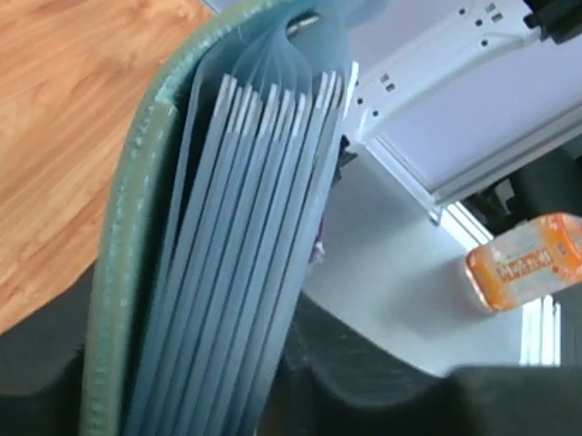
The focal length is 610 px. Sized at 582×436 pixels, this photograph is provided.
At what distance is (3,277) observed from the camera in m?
0.464

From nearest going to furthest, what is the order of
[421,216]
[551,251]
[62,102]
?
[62,102] < [551,251] < [421,216]

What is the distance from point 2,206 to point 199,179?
475mm

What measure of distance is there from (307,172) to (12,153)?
0.509 m

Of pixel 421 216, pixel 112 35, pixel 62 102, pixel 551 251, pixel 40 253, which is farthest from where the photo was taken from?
pixel 421 216

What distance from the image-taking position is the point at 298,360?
0.082m

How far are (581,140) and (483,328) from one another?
6.924 ft

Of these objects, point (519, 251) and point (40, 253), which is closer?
point (40, 253)

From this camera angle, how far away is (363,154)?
91.2cm

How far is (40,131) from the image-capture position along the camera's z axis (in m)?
0.548

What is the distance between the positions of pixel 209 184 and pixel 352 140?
1.729ft

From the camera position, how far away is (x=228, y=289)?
0.078 meters

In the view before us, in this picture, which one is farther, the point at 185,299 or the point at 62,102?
the point at 62,102

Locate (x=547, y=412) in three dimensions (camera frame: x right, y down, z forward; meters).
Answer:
(0.013, 0.010, 0.035)

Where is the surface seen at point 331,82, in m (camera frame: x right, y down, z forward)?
(0.005, -0.018, 0.080)

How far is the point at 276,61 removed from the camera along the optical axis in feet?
0.254

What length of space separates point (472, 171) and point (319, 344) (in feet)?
2.901

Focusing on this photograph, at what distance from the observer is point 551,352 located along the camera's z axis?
100.0 centimetres

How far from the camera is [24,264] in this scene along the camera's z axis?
0.481 m

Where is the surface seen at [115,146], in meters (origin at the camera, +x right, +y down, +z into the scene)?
(-0.180, -0.073, 0.602)

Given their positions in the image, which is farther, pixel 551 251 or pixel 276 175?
pixel 551 251

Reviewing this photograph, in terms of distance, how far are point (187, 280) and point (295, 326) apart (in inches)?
0.99

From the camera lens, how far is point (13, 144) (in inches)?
20.54
